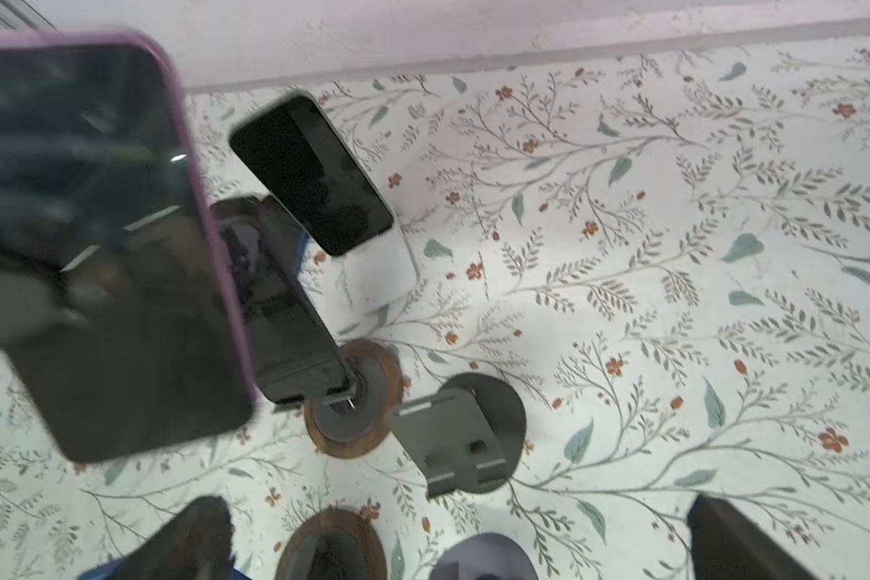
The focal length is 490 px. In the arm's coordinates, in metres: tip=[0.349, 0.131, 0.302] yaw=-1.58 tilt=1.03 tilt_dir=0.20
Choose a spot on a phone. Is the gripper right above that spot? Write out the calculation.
Phone: at (30, 125)
Where the gripper would land: (599, 542)
Error right in the image ≈ -0.107 m
Error up in the image ≈ 0.090 m
Image right, in the arm's axes = (cos(yaw), sin(yaw)) = (cos(-1.58), sin(-1.58)) = (-0.009, -1.000)
Image up, in the arm's axes = (-sin(yaw), cos(yaw)) = (1.000, -0.009)
Move = error right * image right + error up * image up = -0.107 * (-0.009, -1.000) + 0.090 * (1.000, -0.009) = (0.091, 0.106) m
Target = tip + move = (0.349, 0.131) + (0.091, 0.106) = (0.440, 0.237) m
Distance to move = sqrt(0.091^2 + 0.106^2) = 0.140 m
Lined up (within 0.02 m)? 0.140 >= 0.02, so no
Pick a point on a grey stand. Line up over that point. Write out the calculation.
Grey stand: at (460, 430)
Where the gripper would land: (599, 542)
Error right in the image ≈ -0.070 m
Error up in the image ≈ 0.057 m
Image right, in the arm's axes = (cos(yaw), sin(yaw)) = (cos(-1.58), sin(-1.58)) = (-0.009, -1.000)
Image up, in the arm's axes = (-sin(yaw), cos(yaw)) = (1.000, -0.009)
Move = error right * image right + error up * image up = -0.070 * (-0.009, -1.000) + 0.057 * (1.000, -0.009) = (0.058, 0.069) m
Target = tip + move = (0.349, 0.131) + (0.058, 0.069) = (0.407, 0.200) m
Distance to move = sqrt(0.058^2 + 0.069^2) = 0.090 m
Lined up before moving (within 0.02 m)? 0.090 >= 0.02, so no
